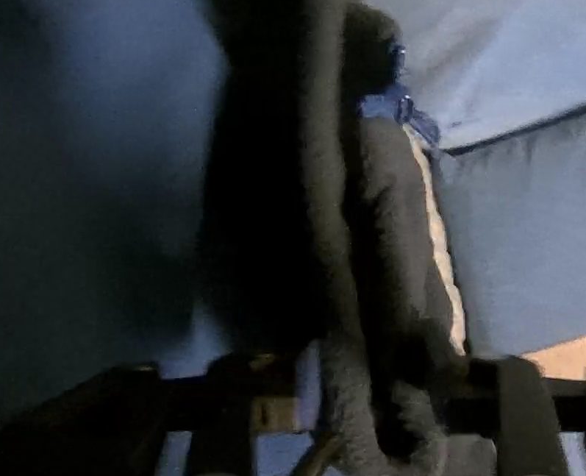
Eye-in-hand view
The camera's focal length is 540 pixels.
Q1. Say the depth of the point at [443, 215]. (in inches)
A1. 15.4

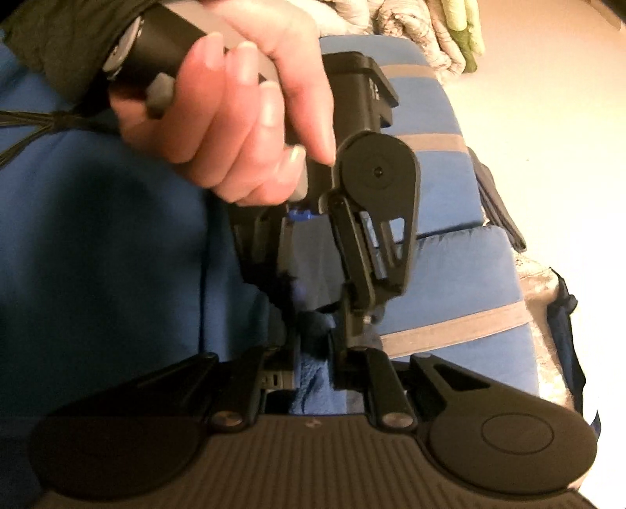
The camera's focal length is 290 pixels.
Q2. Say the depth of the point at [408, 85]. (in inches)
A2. 21.5

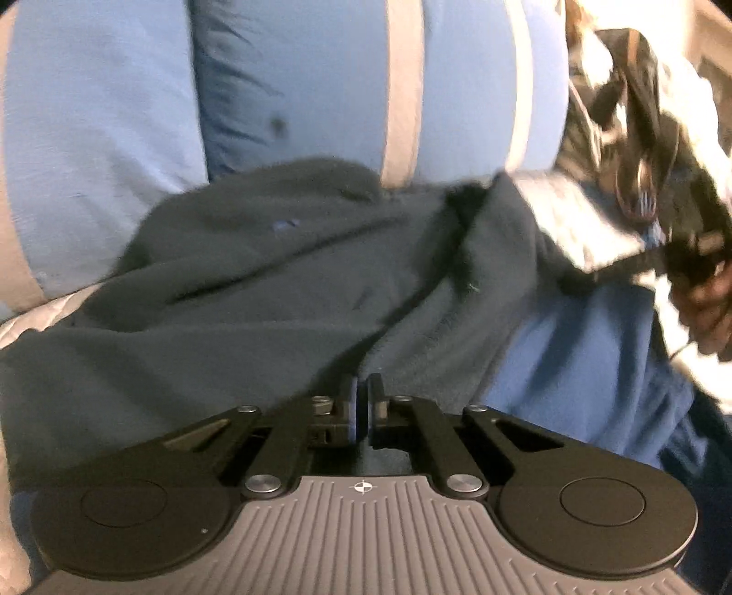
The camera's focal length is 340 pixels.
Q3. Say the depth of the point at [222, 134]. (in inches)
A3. 8.9

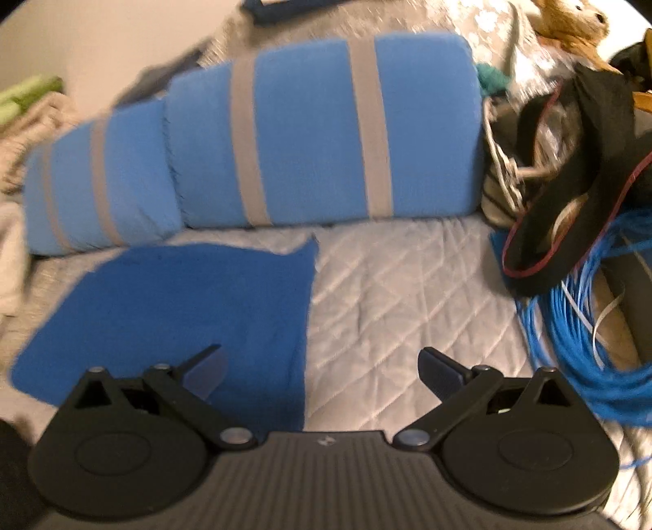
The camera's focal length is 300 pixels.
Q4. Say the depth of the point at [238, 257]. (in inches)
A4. 18.1

